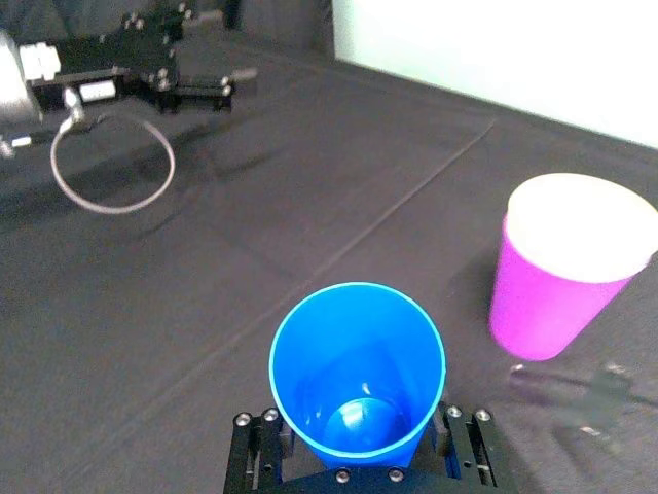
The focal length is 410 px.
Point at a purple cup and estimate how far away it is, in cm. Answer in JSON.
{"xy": [579, 234], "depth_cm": 18.2}
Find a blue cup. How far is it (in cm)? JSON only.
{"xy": [371, 400], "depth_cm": 19.9}
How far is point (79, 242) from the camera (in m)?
0.336
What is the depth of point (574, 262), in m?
0.171
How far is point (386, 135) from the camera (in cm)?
43.7
